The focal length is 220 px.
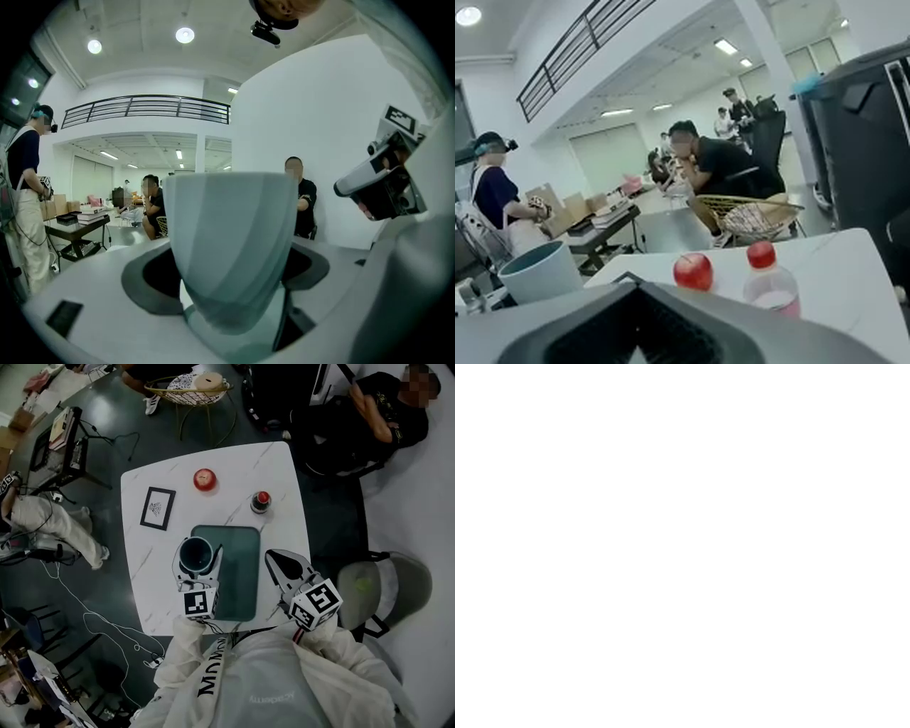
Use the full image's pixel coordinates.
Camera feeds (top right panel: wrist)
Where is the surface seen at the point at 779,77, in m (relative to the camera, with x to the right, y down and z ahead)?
(1.066, -1.107, 2.223)

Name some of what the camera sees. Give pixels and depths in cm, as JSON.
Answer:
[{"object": "cup", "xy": [539, 271], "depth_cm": 17.3}]

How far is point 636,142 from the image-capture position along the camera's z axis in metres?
7.546

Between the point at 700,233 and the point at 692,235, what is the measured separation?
0.090 meters

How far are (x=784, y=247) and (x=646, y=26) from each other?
3.140 m

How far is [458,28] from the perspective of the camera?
253.4 centimetres

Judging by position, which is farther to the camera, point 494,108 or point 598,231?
point 494,108

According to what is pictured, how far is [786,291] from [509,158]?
566.3cm

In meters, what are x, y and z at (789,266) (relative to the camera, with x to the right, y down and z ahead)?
(0.207, 0.159, 0.401)

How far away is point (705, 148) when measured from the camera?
63.27 inches

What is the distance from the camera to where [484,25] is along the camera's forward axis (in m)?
2.968

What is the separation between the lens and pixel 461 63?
310.7cm

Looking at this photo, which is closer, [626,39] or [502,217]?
[502,217]

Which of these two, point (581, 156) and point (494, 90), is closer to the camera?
point (494, 90)

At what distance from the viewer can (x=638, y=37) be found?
8.746 feet

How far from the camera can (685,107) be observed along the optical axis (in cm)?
679.3

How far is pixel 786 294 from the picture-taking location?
21.9 cm

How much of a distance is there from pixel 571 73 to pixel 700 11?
2.656 meters
